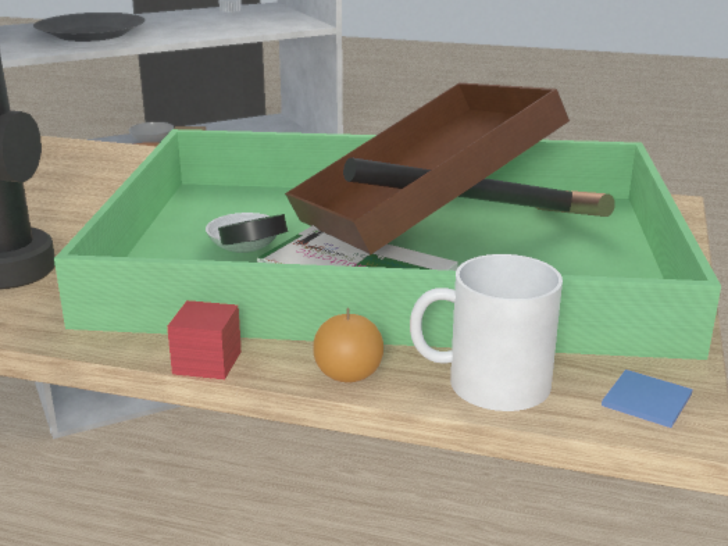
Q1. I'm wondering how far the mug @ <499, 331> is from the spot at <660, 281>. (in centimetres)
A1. 17.7 centimeters

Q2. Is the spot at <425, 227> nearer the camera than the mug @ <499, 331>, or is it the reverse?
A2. the mug @ <499, 331>

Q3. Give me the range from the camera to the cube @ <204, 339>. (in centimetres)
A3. 80.5 centimeters

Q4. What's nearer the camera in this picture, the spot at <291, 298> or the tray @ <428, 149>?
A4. the spot at <291, 298>

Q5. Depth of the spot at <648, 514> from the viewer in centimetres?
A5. 172.4 centimeters

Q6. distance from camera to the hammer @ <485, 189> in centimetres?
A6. 103.1 centimeters

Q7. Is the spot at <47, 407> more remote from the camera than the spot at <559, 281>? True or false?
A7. true

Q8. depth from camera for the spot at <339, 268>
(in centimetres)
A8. 84.8 centimeters

